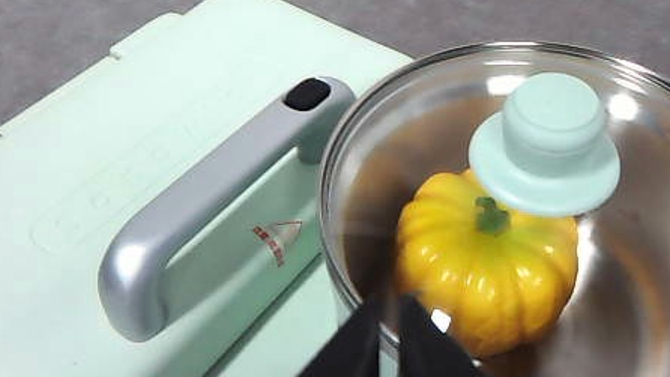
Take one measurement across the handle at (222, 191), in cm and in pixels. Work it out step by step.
Actual size ≈ 13.6 cm
Edge pixels: (107, 315), (329, 78)
Size in pixels = √((329 - 107)² + (315 - 78)²) = 325 px
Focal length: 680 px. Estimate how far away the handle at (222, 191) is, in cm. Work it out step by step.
Distance = focal length × actual size / size in pixels = 680 × 13.6 / 325 = 28.5 cm
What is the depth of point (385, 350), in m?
0.213
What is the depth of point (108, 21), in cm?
55.4
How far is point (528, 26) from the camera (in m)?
0.535
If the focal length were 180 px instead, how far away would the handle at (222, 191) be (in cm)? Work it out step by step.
Distance = focal length × actual size / size in pixels = 180 × 13.6 / 325 = 7.5 cm
